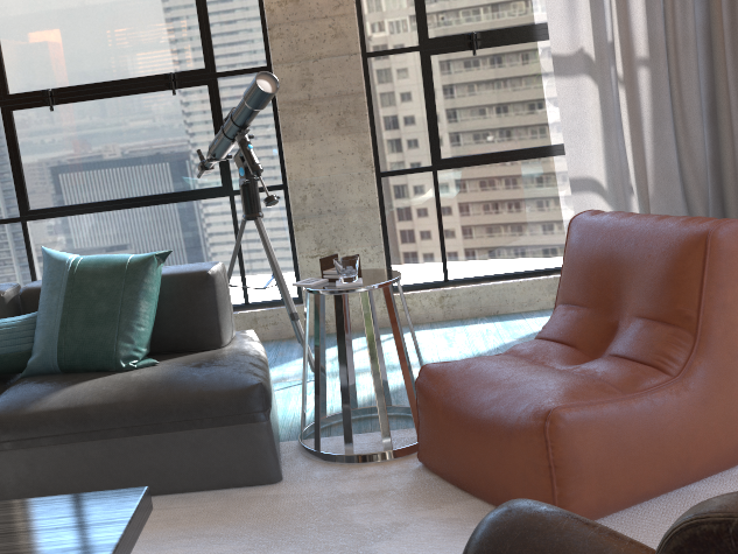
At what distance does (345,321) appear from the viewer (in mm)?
3981

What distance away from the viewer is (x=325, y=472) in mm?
3554

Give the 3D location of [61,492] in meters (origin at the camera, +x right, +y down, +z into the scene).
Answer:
(-1.06, 0.74, 3.50)

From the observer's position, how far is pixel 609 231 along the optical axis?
348 centimetres

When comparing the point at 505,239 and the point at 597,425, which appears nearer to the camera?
the point at 597,425

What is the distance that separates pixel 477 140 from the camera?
547 cm

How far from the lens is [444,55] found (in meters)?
5.39

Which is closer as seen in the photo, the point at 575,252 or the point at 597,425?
the point at 597,425

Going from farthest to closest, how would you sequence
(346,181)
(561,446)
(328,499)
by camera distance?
(346,181) > (328,499) > (561,446)

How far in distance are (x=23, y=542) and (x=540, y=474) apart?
4.58 ft

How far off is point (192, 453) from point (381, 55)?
266cm

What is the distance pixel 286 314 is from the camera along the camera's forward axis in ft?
18.3

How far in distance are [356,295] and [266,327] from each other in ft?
1.70

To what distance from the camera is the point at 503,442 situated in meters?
3.03

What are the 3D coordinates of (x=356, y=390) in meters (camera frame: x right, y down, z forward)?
(-0.05, 0.45, 4.08)

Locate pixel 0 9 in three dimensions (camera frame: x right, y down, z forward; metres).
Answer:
(-1.93, -1.40, 5.34)

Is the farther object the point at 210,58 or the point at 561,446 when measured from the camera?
the point at 210,58

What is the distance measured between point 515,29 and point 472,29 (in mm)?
219

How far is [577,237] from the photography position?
3.59 meters

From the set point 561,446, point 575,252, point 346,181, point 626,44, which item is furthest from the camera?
point 346,181

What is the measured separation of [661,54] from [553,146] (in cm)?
70

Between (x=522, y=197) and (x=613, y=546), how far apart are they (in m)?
3.96

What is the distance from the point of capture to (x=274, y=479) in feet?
11.5
